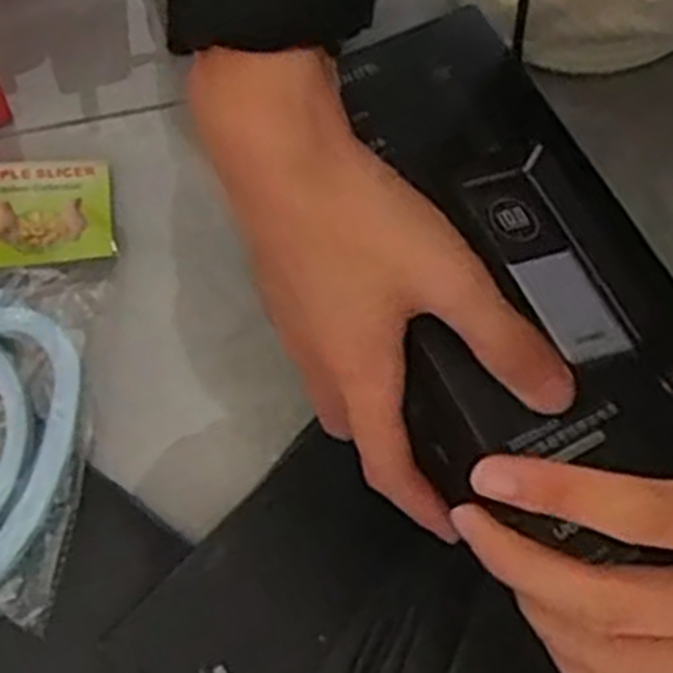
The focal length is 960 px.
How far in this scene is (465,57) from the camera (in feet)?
1.268

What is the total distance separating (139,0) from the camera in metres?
0.537

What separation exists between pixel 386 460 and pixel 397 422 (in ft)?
0.055

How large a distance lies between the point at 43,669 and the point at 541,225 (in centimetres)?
27.3

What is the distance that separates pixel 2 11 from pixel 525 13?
0.284 m

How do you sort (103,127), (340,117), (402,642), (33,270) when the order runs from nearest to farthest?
(340,117), (402,642), (33,270), (103,127)

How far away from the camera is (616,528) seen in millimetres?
296

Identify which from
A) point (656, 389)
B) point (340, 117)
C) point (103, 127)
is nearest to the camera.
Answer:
point (340, 117)

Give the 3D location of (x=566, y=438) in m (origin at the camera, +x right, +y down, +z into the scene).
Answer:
(0.077, 0.033, 0.349)

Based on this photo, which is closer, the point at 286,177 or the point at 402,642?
the point at 286,177

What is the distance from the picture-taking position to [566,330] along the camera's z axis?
359 millimetres

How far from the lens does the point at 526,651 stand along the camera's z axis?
395 mm

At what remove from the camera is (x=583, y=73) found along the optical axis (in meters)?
0.536

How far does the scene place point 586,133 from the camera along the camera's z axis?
0.533m

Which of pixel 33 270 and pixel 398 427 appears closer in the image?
pixel 398 427

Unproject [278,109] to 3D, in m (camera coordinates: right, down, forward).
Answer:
(-0.018, -0.071, 0.296)

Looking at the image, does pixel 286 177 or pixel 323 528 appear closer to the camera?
pixel 286 177

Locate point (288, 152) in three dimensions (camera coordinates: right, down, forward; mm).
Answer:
(-15, -59, 303)

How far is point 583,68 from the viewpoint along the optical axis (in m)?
0.532

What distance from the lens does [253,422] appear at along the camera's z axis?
467 mm

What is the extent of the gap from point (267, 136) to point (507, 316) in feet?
0.324

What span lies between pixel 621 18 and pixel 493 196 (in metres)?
0.203

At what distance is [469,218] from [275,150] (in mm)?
90
